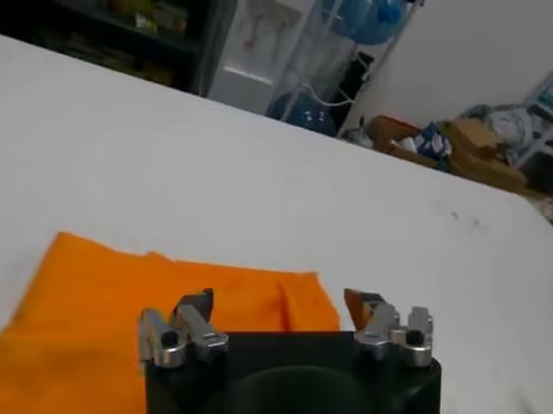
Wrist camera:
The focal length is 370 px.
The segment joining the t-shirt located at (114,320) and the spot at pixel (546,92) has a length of 292 cm.
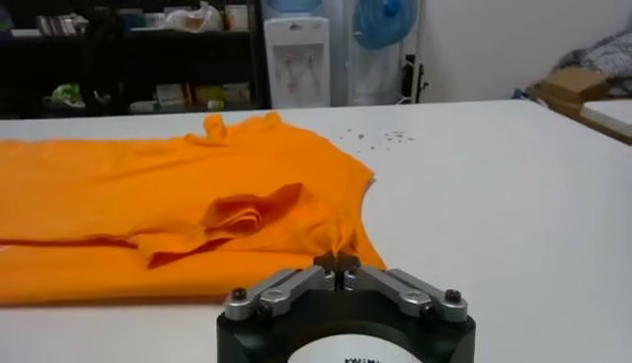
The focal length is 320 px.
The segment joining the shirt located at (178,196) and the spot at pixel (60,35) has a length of 178 cm.
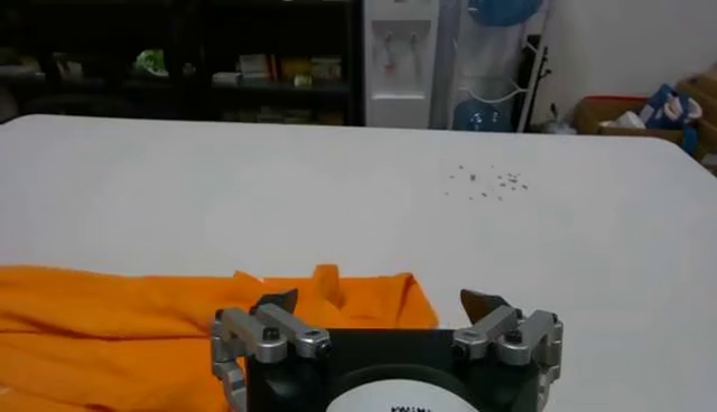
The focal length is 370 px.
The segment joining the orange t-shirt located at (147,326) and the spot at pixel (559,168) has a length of 55 cm.
